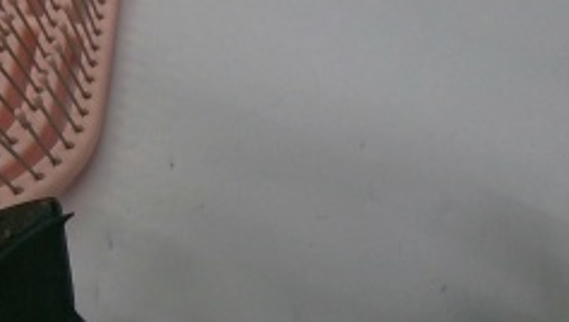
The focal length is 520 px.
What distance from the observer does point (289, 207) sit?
118 mm

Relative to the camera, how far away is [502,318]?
0.107 meters

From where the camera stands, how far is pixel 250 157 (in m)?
0.123

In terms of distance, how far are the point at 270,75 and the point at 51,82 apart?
0.051 meters

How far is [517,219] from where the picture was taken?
11.8 centimetres

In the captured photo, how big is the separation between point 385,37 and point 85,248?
0.092m

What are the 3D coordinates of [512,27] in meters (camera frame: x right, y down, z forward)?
(0.062, -0.036, 0.144)

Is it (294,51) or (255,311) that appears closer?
(255,311)

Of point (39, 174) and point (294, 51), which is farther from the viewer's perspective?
point (294, 51)

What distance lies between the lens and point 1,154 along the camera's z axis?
0.108 meters

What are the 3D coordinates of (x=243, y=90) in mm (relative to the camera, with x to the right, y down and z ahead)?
(-10, -17, 132)

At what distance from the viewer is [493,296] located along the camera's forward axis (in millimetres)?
109

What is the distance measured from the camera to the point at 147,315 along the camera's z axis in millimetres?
105

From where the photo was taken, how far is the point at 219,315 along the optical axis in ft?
0.347

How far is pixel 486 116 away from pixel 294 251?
0.059 m

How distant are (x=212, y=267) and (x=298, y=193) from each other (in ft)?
0.085

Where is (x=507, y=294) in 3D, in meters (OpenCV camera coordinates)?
(0.048, 0.029, 0.110)

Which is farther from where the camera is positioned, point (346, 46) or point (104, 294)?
point (346, 46)

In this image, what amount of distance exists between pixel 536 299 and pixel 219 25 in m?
0.102

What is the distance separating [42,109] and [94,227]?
2.8 centimetres

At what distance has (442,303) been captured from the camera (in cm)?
10.8
